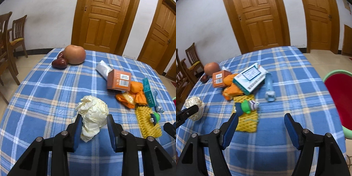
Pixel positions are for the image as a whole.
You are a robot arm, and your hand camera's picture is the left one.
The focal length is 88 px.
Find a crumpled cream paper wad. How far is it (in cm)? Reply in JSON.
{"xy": [93, 112], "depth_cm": 10.5}
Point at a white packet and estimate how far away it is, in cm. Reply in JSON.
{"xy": [104, 69], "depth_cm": 24.3}
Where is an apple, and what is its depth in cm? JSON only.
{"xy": [75, 55], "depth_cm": 24.2}
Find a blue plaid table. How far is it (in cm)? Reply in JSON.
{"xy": [42, 91], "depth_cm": 18.1}
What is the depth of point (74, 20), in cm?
98.9
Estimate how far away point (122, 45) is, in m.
1.355
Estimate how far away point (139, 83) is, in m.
0.191
